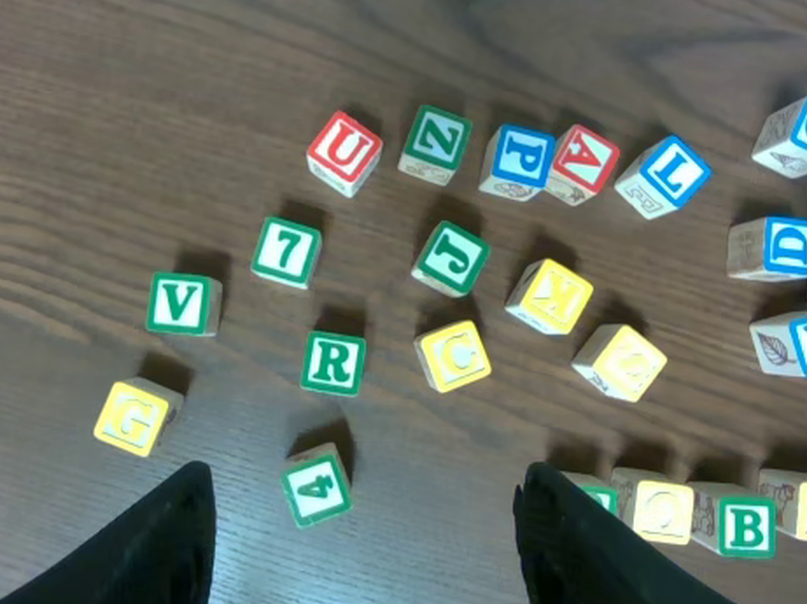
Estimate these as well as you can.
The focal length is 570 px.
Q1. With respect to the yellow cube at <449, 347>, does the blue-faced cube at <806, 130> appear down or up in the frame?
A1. up

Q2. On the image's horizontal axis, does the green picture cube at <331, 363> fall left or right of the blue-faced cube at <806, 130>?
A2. left

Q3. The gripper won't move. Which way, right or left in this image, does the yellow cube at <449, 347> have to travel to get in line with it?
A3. left

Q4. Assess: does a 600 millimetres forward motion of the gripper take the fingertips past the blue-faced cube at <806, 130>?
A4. yep

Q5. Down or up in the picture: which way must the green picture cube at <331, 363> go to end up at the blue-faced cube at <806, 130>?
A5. up

